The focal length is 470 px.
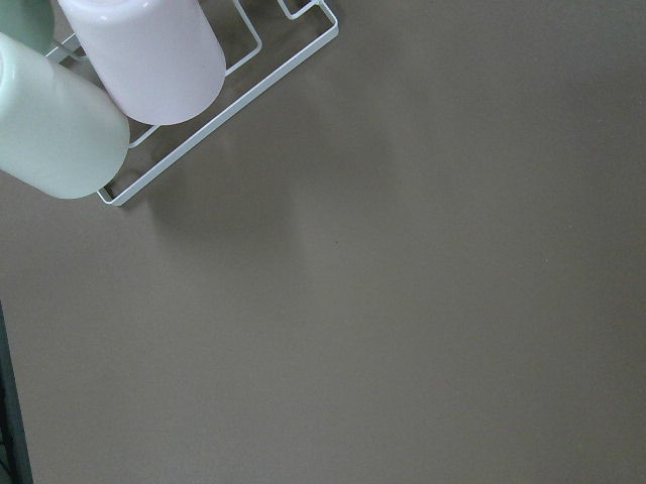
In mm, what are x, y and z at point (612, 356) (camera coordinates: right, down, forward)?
(209, 81, 339)

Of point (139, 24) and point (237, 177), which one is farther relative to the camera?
point (237, 177)

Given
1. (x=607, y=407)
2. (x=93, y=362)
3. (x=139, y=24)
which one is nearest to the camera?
(x=139, y=24)

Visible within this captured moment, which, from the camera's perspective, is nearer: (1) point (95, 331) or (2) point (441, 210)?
(2) point (441, 210)

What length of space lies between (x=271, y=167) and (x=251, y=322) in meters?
0.12

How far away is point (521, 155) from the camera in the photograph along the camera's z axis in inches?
13.80

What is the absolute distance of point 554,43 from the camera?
351 millimetres

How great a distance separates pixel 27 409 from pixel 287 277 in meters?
0.24

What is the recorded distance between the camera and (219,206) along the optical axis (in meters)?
0.37

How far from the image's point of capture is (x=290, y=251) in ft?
1.20

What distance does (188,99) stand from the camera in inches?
10.81

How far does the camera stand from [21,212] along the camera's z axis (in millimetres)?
390

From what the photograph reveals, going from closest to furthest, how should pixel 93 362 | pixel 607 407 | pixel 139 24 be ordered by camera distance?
pixel 139 24, pixel 607 407, pixel 93 362

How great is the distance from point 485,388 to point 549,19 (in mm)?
281

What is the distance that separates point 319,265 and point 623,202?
0.23m

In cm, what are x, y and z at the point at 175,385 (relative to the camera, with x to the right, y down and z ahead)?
(-11.7, 11.2, 37.1)

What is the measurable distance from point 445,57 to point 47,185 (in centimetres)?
28.9

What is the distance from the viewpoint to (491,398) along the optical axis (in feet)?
1.14

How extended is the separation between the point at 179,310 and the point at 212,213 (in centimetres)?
8.1

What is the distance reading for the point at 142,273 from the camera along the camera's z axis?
37.7 cm

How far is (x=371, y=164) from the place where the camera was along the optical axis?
0.36 metres

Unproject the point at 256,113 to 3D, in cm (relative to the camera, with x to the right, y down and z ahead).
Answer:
(-5.3, -10.4, 37.3)
